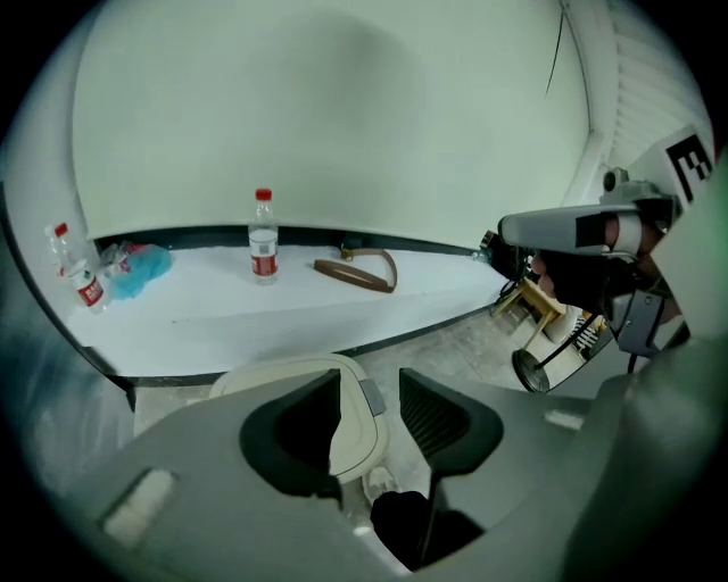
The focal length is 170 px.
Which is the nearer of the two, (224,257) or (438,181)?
(224,257)

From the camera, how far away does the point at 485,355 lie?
37.11 inches

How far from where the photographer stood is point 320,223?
47.6 cm

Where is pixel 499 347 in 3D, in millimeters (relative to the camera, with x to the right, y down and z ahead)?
(981, 435, 1032)

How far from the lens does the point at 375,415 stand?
9.67 inches

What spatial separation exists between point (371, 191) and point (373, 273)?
26.4 cm

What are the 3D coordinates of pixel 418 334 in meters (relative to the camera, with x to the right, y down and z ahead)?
(0.290, 0.261, 0.916)

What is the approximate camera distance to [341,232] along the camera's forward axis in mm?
607

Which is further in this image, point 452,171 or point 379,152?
point 452,171

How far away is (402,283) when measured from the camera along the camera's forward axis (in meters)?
0.59

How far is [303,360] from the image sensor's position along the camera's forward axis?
0.29 metres

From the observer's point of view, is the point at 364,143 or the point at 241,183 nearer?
the point at 241,183

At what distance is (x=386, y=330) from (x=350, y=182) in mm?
542

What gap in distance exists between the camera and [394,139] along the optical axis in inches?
15.20

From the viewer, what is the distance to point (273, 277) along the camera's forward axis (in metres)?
0.40

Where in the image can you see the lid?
(347,422)

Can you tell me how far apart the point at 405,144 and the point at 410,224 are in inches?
10.93

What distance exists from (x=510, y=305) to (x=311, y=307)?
2.10 metres
